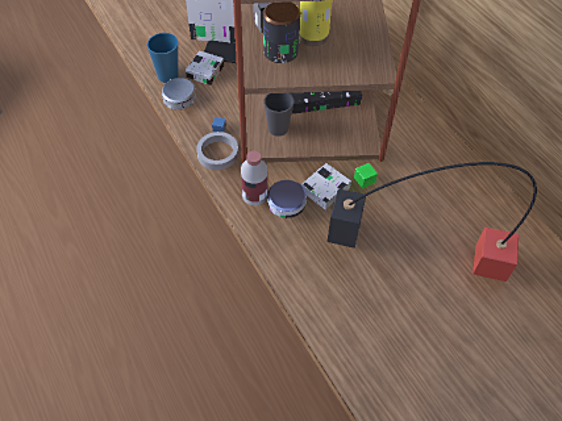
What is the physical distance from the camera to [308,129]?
62.92 inches

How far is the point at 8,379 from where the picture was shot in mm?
2189

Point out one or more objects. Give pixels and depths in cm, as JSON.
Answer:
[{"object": "can", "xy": [178, 94], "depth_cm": 163.4}, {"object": "bottle", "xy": [254, 179], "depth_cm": 141.2}]

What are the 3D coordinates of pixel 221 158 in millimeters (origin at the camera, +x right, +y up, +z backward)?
(-141, 123, -1568)

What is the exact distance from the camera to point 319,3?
132.9 centimetres

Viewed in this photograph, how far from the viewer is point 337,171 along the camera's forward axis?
151.5cm

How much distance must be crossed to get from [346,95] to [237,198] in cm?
37.1

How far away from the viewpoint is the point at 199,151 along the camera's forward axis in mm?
1547

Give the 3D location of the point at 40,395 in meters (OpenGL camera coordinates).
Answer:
(-0.805, -0.620, -2.164)

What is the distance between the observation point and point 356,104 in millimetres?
1638

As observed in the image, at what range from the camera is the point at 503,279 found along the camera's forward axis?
1.396 metres

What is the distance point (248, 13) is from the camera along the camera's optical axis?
148.1cm

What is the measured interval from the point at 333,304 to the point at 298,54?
526mm
